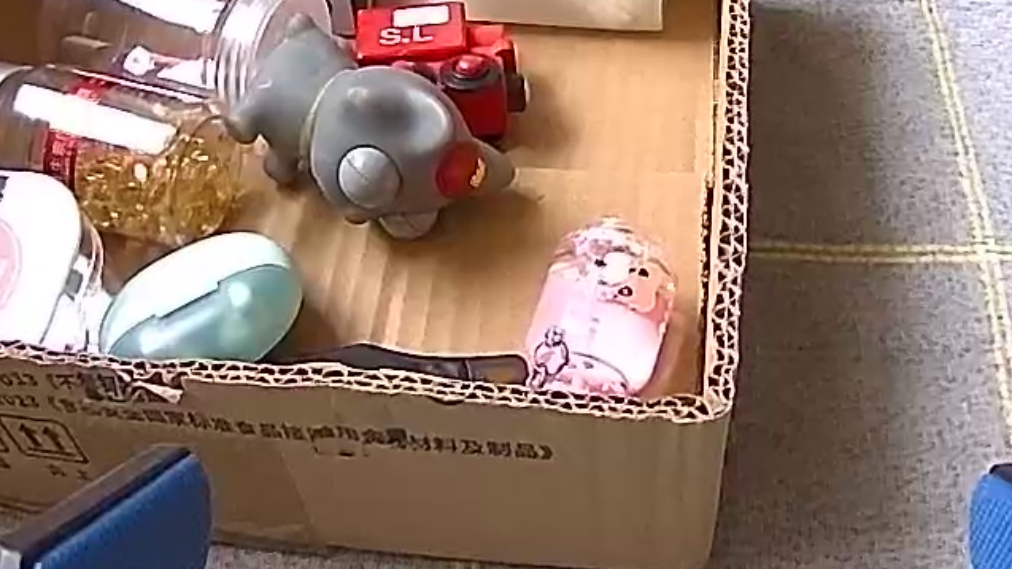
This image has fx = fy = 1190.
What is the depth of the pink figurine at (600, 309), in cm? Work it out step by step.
Physical size ≈ 3.4 cm
Edges: (539, 296), (671, 324)
Size in pixels = √((671 − 539)² + (324 − 296)²) = 135 px
Depth = focal length × physical size / size in pixels = 1190 × 3.4 / 135 = 30.0 cm
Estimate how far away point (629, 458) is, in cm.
24.4
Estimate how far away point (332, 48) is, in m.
0.34
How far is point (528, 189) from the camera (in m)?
0.36
